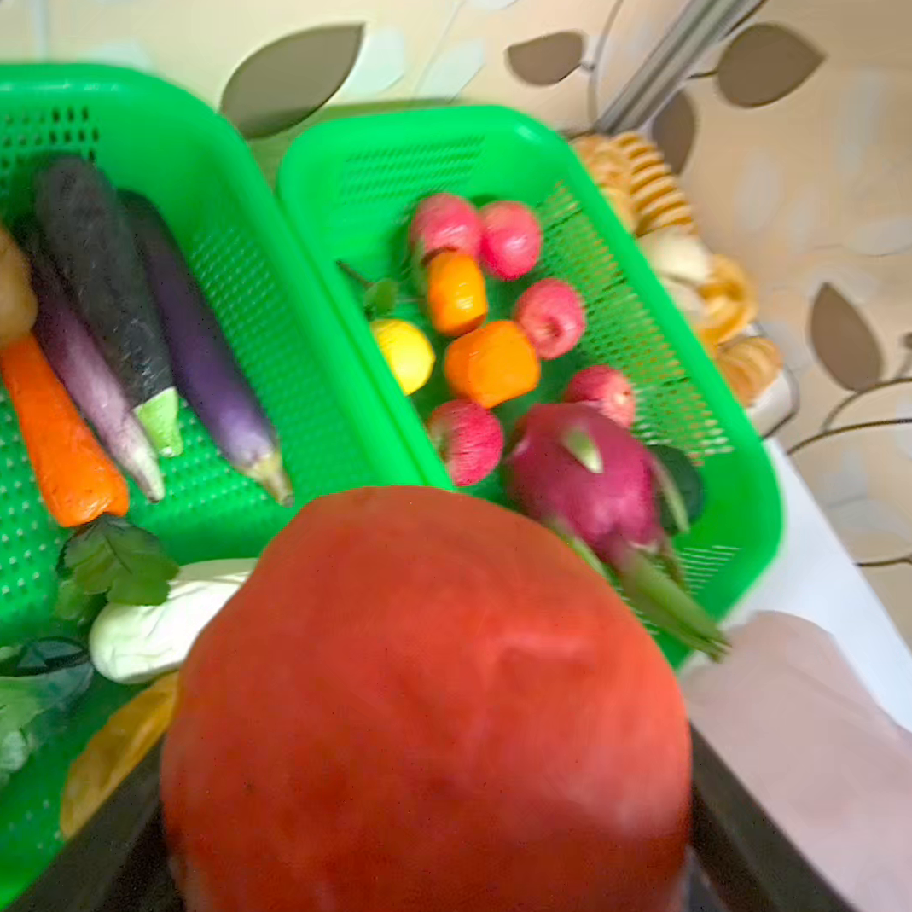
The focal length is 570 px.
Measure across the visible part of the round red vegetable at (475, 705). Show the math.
Real size ≈ 6.0 cm
Endpoints: (177, 705), (682, 705)
Size in pixels = 682 - 177 = 505 px
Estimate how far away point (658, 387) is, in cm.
45.3
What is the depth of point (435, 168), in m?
0.441
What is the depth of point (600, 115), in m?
0.654
